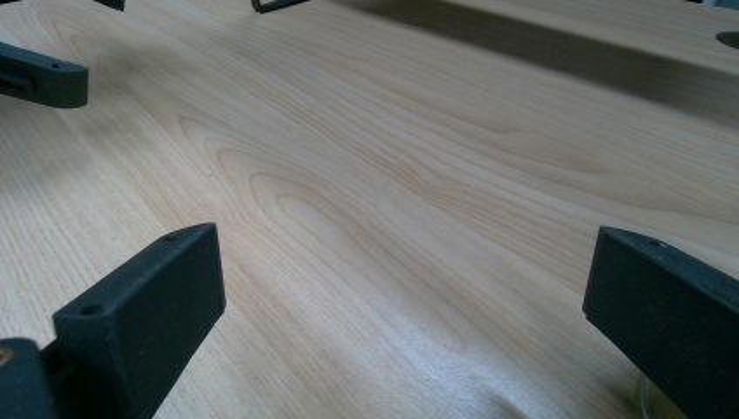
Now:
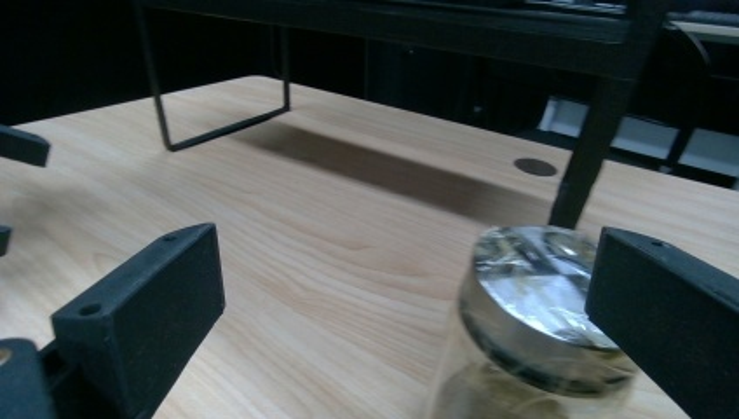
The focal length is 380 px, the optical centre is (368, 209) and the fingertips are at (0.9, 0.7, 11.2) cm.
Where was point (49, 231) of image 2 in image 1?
[132, 90]
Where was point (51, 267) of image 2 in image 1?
[134, 128]
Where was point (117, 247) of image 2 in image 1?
[203, 110]
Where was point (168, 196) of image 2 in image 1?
[259, 59]
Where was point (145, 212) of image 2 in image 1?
[234, 75]
